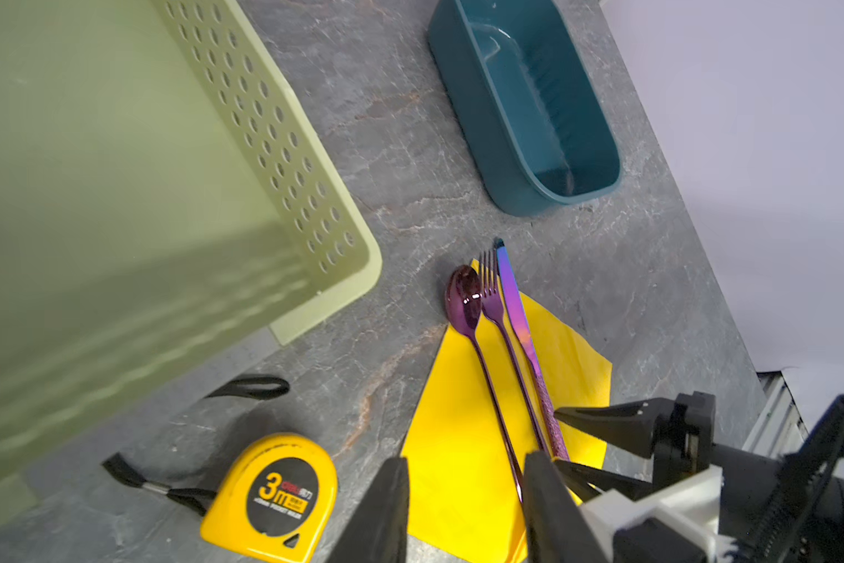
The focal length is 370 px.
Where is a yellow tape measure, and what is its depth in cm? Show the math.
Position in the image: (269, 511)
Endpoints: (226, 476), (327, 520)
Apparent span = √((327 - 226)² + (520 - 476)²) = 110 px
Physical span ≈ 5.7 cm
Depth = focal length × physical span / apparent span = 370 × 5.7 / 110 = 19.2 cm
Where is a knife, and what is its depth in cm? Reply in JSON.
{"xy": [506, 275], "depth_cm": 35.4}
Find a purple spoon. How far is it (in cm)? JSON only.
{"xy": [465, 287], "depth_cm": 30.3}
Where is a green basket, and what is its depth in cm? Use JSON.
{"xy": [140, 217], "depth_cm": 21.5}
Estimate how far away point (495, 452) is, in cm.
30.0
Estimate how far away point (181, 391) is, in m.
0.141
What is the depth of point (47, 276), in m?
0.188
